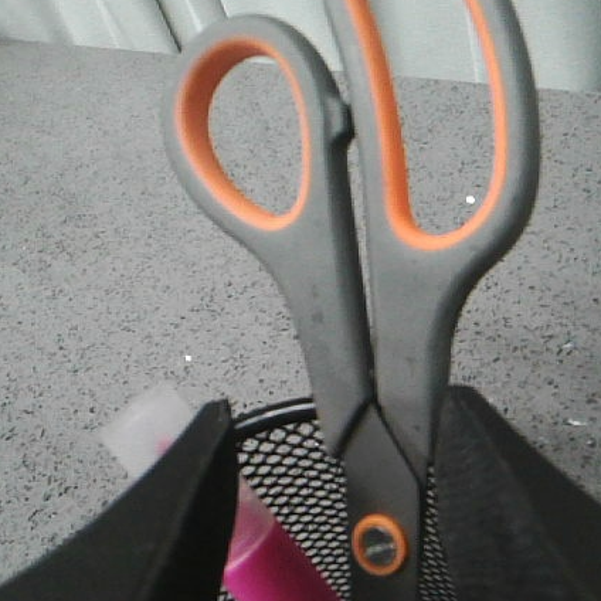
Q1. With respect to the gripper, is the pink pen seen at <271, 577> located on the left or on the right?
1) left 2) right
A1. 1) left

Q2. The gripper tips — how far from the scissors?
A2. 1.4 centimeters.

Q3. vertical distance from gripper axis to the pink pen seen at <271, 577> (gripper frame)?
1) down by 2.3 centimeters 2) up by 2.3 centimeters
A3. 1) down by 2.3 centimeters

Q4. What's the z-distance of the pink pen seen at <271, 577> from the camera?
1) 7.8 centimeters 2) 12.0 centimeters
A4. 2) 12.0 centimeters

